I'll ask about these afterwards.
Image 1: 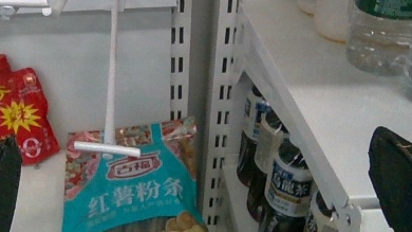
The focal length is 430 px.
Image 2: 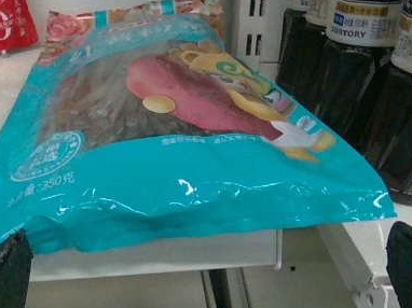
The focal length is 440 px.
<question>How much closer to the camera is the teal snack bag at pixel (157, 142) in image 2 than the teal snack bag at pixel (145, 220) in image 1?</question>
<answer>0.277m</answer>
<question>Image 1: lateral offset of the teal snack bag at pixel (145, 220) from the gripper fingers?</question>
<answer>left: 0.020m</answer>
